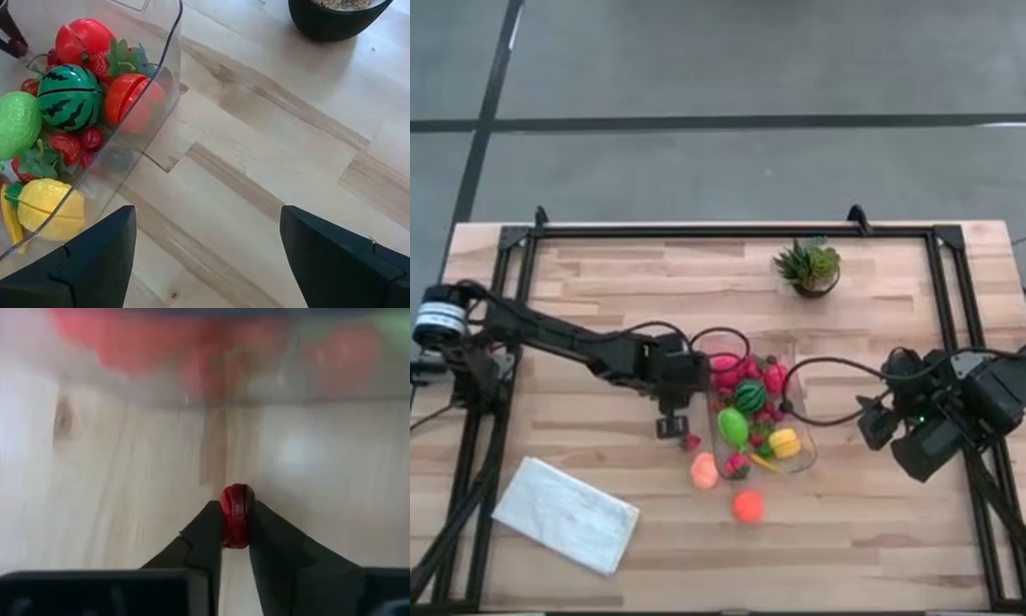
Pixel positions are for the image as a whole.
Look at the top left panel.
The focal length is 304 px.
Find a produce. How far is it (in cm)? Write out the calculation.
Pixel: (68, 96)
Opposite edges: (70, 65), (70, 131)
Size in pixels = 131 - 65 = 66 px
Actual size ≈ 5.9 cm
Depth = focal length × actual size / size in pixels = 304 × 5.9 / 66 = 27.2 cm
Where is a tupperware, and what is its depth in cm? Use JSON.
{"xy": [135, 121], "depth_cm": 24.7}
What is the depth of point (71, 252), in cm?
7.0
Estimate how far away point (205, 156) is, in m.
0.295
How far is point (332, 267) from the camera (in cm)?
7.6
